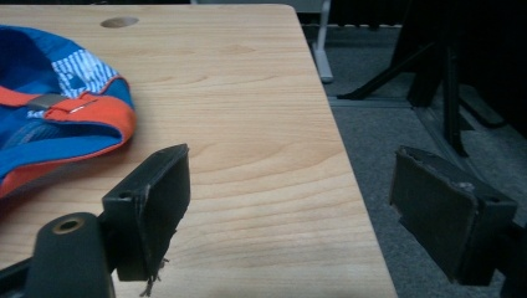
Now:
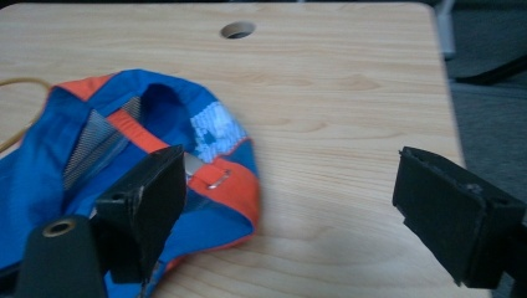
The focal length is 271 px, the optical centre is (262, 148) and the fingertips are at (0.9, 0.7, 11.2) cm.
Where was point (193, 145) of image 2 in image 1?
[56, 91]
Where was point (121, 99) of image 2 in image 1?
out of view
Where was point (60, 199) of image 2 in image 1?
out of view
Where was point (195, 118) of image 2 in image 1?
[58, 63]
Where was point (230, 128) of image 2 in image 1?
[100, 69]
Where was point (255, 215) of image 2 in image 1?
[129, 132]
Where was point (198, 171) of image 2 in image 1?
[57, 104]
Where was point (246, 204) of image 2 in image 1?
[115, 121]
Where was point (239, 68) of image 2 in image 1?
[119, 47]
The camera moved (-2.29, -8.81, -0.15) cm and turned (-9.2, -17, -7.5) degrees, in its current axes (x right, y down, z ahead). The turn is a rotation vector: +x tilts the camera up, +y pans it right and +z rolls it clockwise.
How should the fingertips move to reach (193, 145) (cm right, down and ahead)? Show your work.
Match in image 1: (56, 91)
Lens distortion: small
Corrected for the turn = (56, 91) rotated by (9.2, 17, 7.5) degrees = (166, 37)
Disparity in y = 37 - 145 = -108 px
Pixels from centre = 37 - 148 = -111 px
Depth = (focal length * move down - pixels from centre * move ahead) / disparity = (271 * (-8.81) - (-111) * (-0.15)) / (-108) = (-2387.51 - 16.65) / (-108) = -2404.16 / (-108) = 22.3 cm
Right of the camera = (x - centre x) * depth / focal length = (193 - 262) * 22.3 / 271 = -5.7 cm
Down from the camera = (y - centre y) * depth / focal length = (145 - 148) * 22.3 / 271 = -0.2 cm
Offset = (right, down, depth) - fingertips = (-5.7, -0.2, 22.3) - (0.9, 0.7, 11.2) = (-6.6, -0.9, 11.1) cm
Would the fingertips close on that exact spot? no
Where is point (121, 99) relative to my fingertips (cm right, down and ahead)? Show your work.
Match in image 1: out of view, so can't triangulate
Depth ~ 22.9 cm
Right of the camera ~ -12.1 cm
Down from the camera ~ -4.2 cm
Offset = (right, down, depth) - fingertips = (-12.1, -4.2, 22.9) - (0.9, 0.7, 11.2) = (-13.0, -4.9, 11.7) cm
Would the fingertips close on that exact spot? no
